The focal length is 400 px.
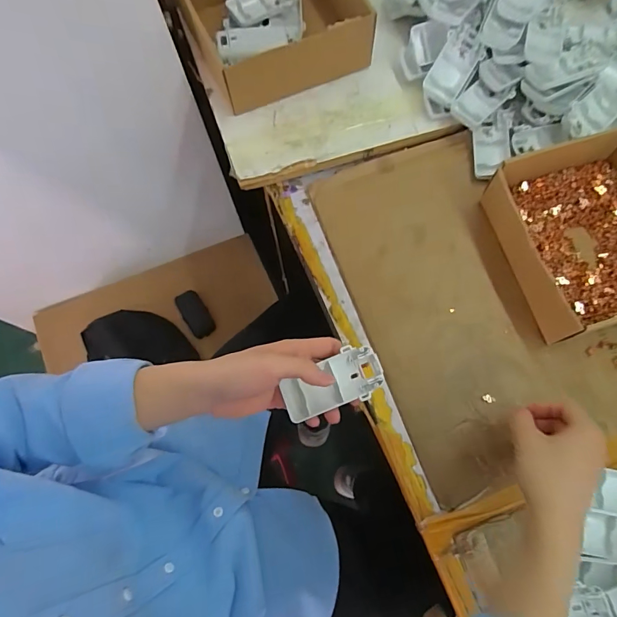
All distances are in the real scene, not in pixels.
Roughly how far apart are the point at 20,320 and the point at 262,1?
30.80 inches

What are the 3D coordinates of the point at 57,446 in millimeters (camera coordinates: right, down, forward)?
(-226, 127, 369)

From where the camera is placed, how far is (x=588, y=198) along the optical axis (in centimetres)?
48.7

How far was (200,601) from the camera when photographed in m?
0.39

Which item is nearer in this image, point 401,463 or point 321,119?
point 401,463

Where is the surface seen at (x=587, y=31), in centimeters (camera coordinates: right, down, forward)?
(38.4, -37.4, 56.1)

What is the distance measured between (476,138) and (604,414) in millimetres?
376

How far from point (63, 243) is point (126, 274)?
15.3 cm

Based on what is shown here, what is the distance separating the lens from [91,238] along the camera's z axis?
32.17 inches

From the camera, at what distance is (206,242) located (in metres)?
0.93

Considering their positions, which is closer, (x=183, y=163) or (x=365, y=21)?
(x=365, y=21)

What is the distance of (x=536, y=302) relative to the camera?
1.429 feet

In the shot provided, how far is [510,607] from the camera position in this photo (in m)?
0.26

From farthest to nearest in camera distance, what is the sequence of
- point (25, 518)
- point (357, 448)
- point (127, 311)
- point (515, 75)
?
point (357, 448)
point (127, 311)
point (515, 75)
point (25, 518)

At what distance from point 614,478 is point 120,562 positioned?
491 millimetres

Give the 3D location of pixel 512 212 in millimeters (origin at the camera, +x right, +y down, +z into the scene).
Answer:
(234, -107, 451)

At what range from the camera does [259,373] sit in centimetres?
33.6

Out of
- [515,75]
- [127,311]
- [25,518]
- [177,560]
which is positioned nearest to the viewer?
[25,518]

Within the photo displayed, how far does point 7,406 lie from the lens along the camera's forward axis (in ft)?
1.18

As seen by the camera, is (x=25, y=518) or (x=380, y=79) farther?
(x=380, y=79)

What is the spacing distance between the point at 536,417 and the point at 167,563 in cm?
40.9

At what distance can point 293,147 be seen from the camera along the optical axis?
0.55m

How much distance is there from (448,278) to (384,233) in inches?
3.94
